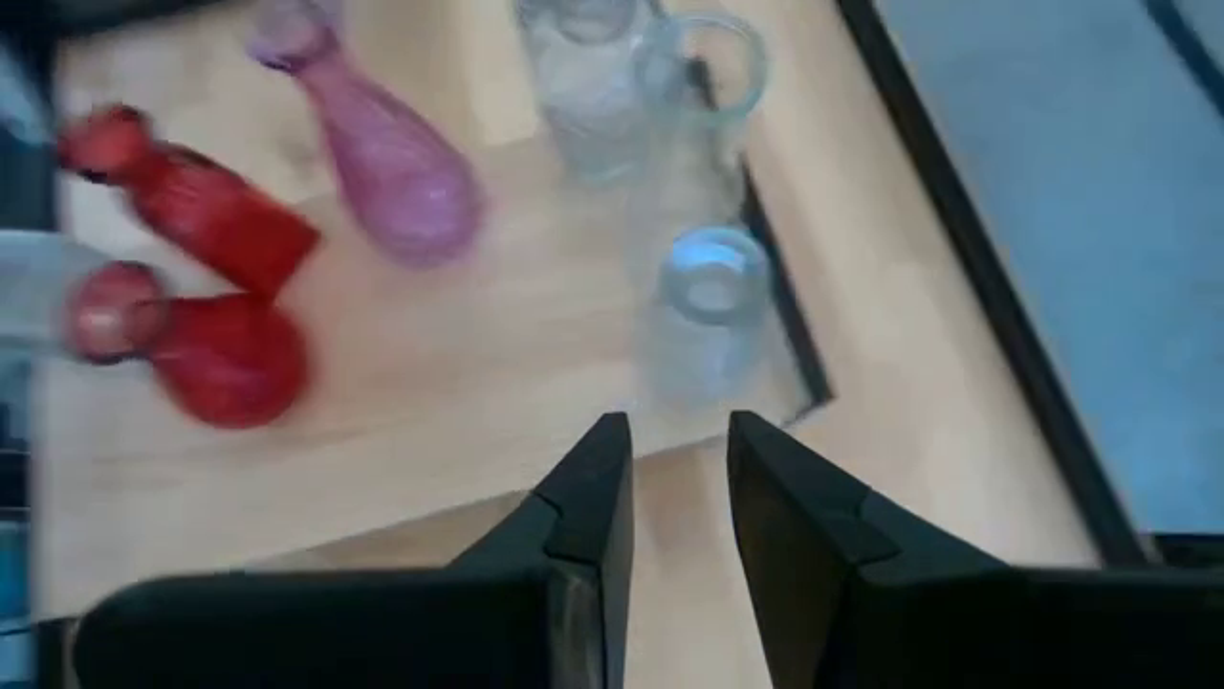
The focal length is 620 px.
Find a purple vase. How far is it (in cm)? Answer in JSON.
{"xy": [410, 188], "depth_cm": 30.6}
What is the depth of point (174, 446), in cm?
33.2
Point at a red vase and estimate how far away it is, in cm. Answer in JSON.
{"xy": [194, 200], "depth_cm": 28.6}
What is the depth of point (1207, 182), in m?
1.40
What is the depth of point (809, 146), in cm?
53.0
